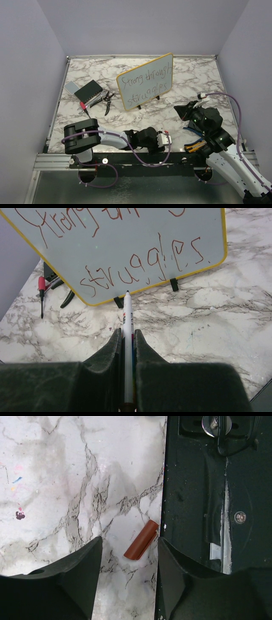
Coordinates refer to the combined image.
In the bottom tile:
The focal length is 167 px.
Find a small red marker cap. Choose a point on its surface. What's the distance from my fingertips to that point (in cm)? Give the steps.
Where the fingertips would meet: pixel (129, 541), depth ≈ 14.9 cm
Small red marker cap: pixel (141, 540), depth ≈ 15.7 cm
Ahead = object depth - fingertip depth = 15.7 - 14.9 = 0.8 cm
Right of the fingertips ≈ 1.1 cm
Down from the fingertips ≈ 0.0 cm
Distance = sqrt(ahead^2 + right^2 + down^2) = sqrt(0.8^2 + 1.1^2 + 0.0^2) = 1.4 cm
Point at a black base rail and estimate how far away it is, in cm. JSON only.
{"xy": [204, 501], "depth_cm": 16.6}
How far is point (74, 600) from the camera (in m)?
0.084
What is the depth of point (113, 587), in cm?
15.9
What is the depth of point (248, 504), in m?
0.165
